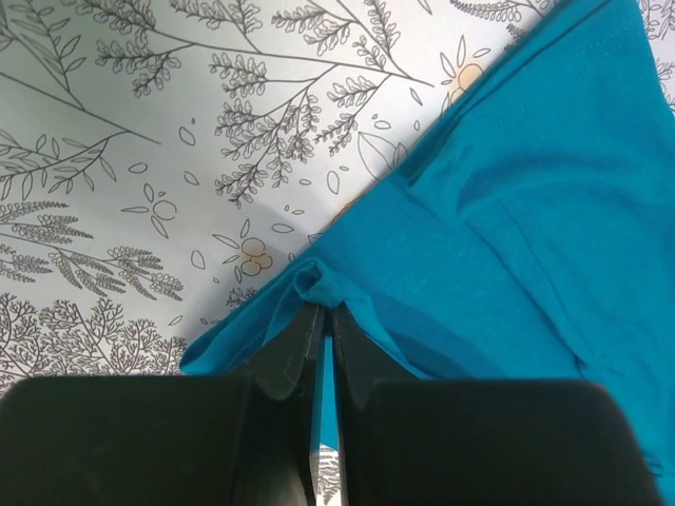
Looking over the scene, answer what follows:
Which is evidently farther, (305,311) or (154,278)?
(154,278)

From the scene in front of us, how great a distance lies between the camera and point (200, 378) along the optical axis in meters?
0.036

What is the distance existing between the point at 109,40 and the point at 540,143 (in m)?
0.166

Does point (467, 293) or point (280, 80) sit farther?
point (467, 293)

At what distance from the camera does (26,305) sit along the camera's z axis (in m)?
0.160

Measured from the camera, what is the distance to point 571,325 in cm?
23.1

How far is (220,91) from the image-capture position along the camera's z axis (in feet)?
0.455

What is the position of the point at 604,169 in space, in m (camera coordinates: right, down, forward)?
(0.125, -0.040, 0.185)

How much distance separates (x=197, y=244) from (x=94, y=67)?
6.8 centimetres

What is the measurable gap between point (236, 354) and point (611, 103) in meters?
0.191

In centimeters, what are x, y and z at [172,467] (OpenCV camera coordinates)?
(-1.2, 1.6, 3.0)

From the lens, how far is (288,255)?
0.175 metres

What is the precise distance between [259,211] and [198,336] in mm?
66

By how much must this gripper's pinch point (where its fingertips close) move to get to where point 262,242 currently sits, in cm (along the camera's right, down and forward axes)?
(-2.6, -2.4, 2.0)

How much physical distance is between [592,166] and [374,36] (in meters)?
0.116

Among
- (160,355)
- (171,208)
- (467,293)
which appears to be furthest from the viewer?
(467,293)

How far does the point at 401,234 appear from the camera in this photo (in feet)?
0.599

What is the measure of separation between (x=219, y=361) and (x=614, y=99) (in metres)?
0.200

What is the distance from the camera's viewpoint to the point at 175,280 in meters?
0.169

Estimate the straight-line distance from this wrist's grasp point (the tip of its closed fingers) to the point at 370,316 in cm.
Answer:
5.4

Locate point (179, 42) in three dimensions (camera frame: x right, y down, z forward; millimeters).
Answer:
(-47, -68, 129)

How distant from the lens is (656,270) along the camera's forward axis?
23.0cm

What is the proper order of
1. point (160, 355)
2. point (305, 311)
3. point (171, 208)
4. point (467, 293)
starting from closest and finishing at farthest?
point (305, 311)
point (171, 208)
point (160, 355)
point (467, 293)

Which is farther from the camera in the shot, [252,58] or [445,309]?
[445,309]

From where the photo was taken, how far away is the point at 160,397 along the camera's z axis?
0.107 feet

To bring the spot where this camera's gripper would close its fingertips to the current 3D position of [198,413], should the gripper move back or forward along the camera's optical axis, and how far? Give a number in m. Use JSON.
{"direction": "back", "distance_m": 0.115}

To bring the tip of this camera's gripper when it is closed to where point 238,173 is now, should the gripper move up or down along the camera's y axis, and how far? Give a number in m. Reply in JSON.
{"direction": "up", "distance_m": 0.049}
